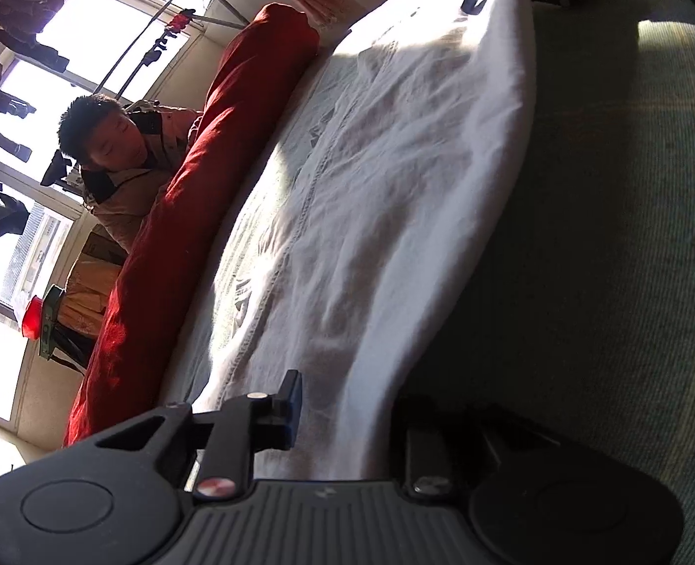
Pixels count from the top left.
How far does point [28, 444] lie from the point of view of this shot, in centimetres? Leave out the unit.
157.6
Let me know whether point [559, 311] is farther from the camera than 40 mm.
Yes
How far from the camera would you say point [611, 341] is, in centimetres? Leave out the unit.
8.5
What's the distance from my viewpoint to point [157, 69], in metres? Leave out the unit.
1.956
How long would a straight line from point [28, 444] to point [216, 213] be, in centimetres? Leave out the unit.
245.7
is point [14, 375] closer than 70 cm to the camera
No
